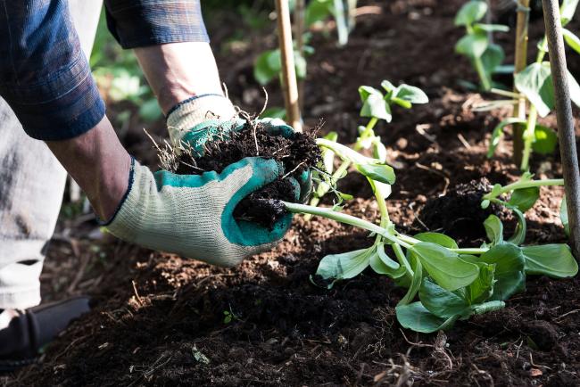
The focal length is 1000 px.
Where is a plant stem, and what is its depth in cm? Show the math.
Position in the image: (368, 226)
Edges: (282, 201), (482, 253)
Size in pixels = √((482 - 282)² + (253 - 201)²) = 207 px
Actual size ≈ 20.1 cm
Depth = focal length · actual size / size in pixels = 1000 · 20.1 / 207 = 97.1 cm
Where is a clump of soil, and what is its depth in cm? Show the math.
Position in the image: (261, 147)
Edges: (178, 163), (315, 165)
Size in pixels = √((315 - 178)² + (165 - 163)²) = 137 px
Actual size ≈ 13.8 cm
Depth = focal length · actual size / size in pixels = 1000 · 13.8 / 137 = 100.7 cm
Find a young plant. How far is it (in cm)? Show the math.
Position in the image: (439, 257)
Edges: (284, 203), (575, 273)
Size in pixels = √((575 - 284)² + (273 - 203)²) = 299 px
Actual size ≈ 28.5 cm
Depth = focal length · actual size / size in pixels = 1000 · 28.5 / 299 = 95.3 cm
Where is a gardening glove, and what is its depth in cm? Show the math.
Position in the image: (197, 212)
Edges: (104, 225), (290, 216)
Size in pixels = √((290 - 104)² + (225 - 216)²) = 186 px
Actual size ≈ 18.1 cm
Depth = focal length · actual size / size in pixels = 1000 · 18.1 / 186 = 97.3 cm
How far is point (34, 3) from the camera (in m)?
0.867
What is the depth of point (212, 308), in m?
1.043
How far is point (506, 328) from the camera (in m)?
0.915
